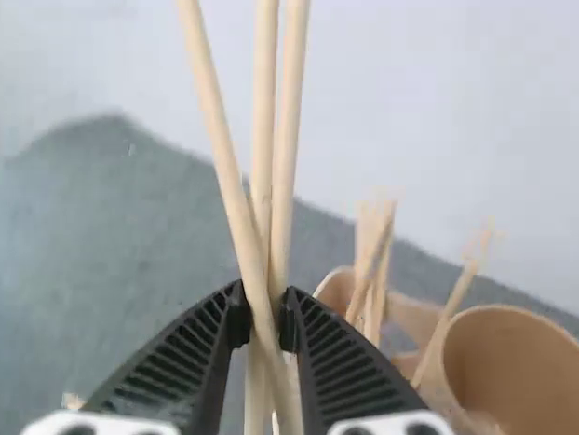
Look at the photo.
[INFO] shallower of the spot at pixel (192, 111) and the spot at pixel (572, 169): spot at pixel (572, 169)
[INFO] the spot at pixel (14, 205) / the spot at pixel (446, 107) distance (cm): 56.1
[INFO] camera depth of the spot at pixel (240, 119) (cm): 53.9
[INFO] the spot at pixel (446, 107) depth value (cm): 39.9
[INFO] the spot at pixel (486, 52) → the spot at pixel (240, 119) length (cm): 29.2
